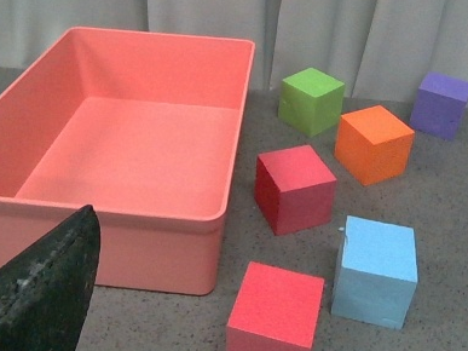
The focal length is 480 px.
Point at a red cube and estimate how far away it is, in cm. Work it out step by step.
Position in the image: (273, 317)
Edges: (230, 316), (313, 335)
Size in pixels = sqrt((313 - 230)**2 + (335 - 316)**2) = 85 px
Actual size ~ 6.0 cm
Depth = focal length * actual size / size in pixels = 480 * 6.0 / 85 = 33.9 cm
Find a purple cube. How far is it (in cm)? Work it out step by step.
Position in the image: (443, 96)
Edges: (431, 133), (449, 76)
Size in pixels = sqrt((449 - 431)**2 + (133 - 76)**2) = 60 px
Actual size ~ 8.2 cm
Depth = focal length * actual size / size in pixels = 480 * 8.2 / 60 = 65.6 cm
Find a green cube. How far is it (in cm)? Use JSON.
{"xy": [311, 93], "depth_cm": 61.8}
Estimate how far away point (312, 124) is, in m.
0.632
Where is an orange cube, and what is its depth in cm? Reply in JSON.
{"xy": [373, 144], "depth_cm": 52.7}
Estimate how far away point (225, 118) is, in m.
0.663
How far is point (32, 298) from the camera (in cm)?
7.3
